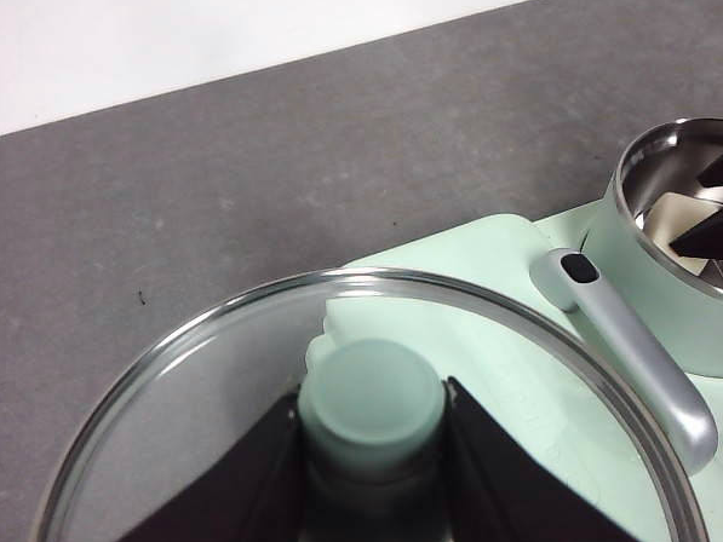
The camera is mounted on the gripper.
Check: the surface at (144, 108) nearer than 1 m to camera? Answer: yes
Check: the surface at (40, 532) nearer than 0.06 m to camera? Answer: no
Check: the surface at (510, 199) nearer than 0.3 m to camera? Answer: no
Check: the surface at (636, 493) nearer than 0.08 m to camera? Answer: no
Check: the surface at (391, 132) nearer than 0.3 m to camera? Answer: no
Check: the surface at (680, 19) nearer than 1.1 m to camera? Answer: yes
